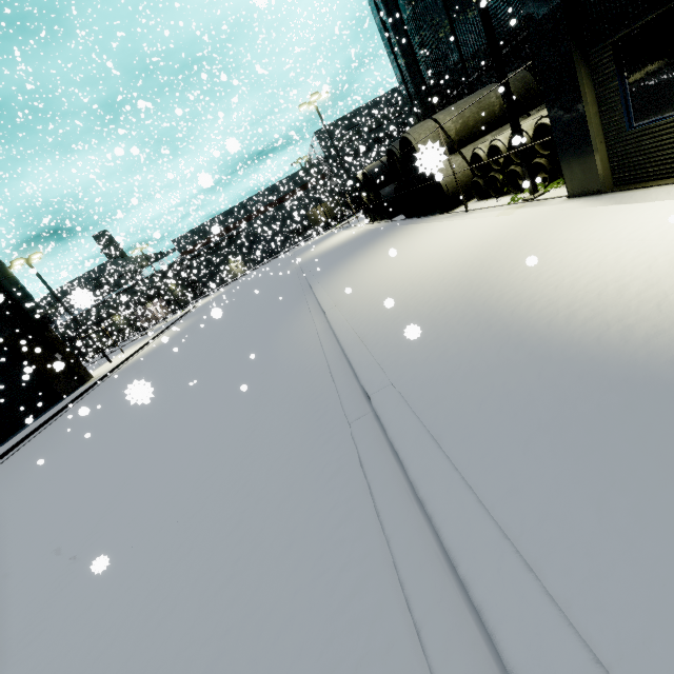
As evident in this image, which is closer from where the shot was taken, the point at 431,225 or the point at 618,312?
the point at 618,312

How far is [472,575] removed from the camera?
1981 millimetres

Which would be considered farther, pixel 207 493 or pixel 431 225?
pixel 431 225

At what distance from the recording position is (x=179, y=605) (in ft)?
10.5

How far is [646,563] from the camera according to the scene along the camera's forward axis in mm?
1681

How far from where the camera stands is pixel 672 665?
4.50ft

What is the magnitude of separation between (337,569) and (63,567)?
15.1 ft

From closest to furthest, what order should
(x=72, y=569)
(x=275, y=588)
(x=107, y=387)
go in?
(x=275, y=588)
(x=72, y=569)
(x=107, y=387)

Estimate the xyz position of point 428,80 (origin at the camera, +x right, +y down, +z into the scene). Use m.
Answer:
(6.61, -18.60, 24.44)

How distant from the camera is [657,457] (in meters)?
2.08

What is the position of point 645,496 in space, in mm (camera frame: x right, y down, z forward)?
(1764, 914, 1930)

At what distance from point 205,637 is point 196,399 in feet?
21.4

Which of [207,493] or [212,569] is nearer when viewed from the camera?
[212,569]

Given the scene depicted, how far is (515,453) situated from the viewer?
2.56 m

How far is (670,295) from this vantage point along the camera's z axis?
3.25 metres

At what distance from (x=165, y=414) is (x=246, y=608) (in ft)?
23.4

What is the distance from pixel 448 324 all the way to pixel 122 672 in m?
5.04

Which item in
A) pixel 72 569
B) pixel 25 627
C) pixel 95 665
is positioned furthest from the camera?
pixel 72 569

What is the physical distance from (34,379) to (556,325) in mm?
28314

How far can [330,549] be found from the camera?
2.94 meters

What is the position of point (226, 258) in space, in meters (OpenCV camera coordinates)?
(-20.66, -14.73, 63.25)

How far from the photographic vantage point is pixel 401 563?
8.06 feet

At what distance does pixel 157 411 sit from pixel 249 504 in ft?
22.6
